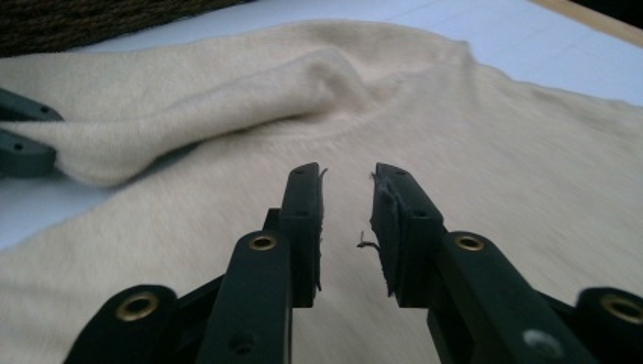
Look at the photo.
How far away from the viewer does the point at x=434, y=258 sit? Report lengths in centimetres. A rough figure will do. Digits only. 8
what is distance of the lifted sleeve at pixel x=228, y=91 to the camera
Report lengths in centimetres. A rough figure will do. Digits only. 17
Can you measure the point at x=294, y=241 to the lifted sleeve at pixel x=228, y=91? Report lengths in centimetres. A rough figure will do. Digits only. 12
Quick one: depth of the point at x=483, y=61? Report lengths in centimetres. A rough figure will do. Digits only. 26
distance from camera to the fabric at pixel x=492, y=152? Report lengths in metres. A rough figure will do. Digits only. 0.19
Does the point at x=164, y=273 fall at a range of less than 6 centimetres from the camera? No
